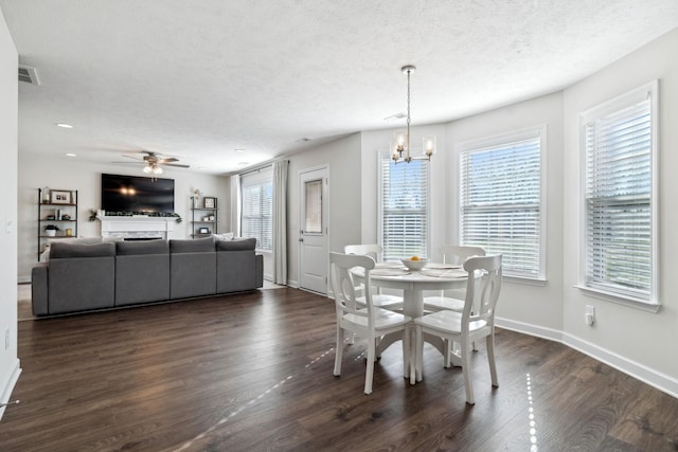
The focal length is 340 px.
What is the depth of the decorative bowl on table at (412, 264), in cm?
284.8
